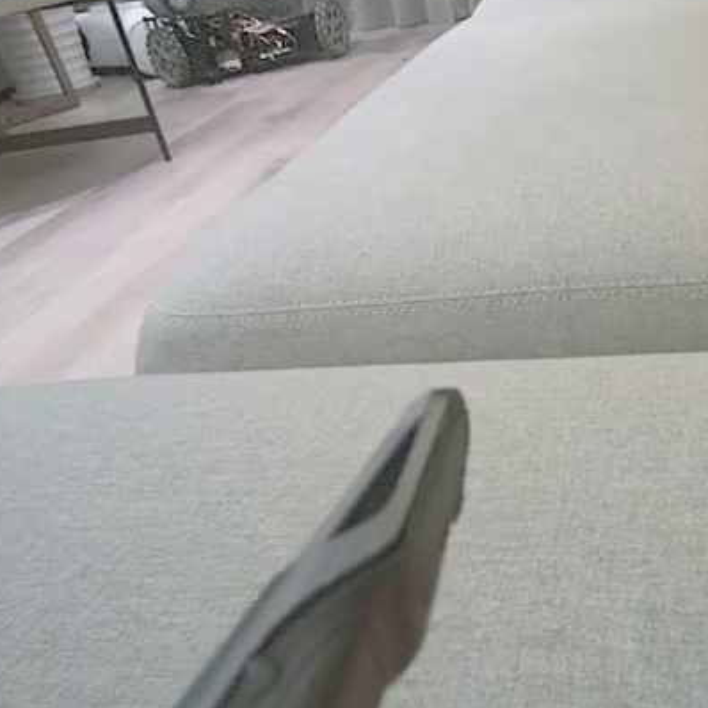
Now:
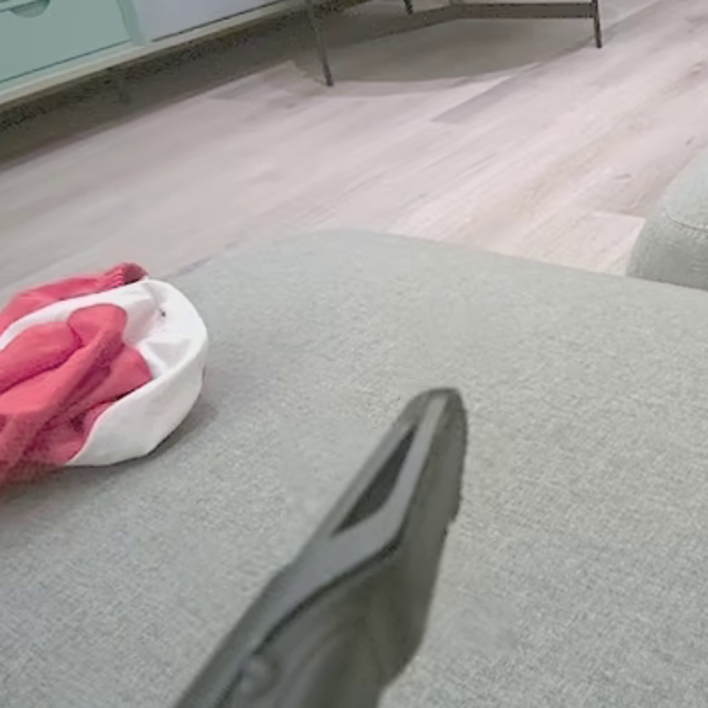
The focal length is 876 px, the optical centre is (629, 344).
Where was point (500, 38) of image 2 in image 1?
[53, 167]
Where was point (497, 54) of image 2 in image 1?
[50, 184]
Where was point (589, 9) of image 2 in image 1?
[149, 123]
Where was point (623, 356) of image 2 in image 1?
[34, 455]
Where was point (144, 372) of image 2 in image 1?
out of view
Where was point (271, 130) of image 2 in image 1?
out of view
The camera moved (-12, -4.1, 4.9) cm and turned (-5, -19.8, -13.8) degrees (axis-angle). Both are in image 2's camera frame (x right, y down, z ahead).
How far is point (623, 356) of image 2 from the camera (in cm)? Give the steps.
Same point in image 1: (34, 455)
Lens distortion: small
With the camera's turn undone = (34, 455) rotated by (5, 19.8, 13.8) degrees = (403, 277)
Disparity in x = 403 − 623 = -220 px
Pixels from centre = 403 − 629 = -226 px
Depth = (focal length × move right − pixels from centre × move ahead) / disparity = (876 × (-12) − (-226) × 4.9) / (-220) = (-10512 − (-1107.4)) / (-220) = -9404.6 / (-220) = 42.7 cm
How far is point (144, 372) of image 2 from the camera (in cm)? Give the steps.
Same point in image 1: out of view, so can't triangulate
Depth ≈ 39.0 cm
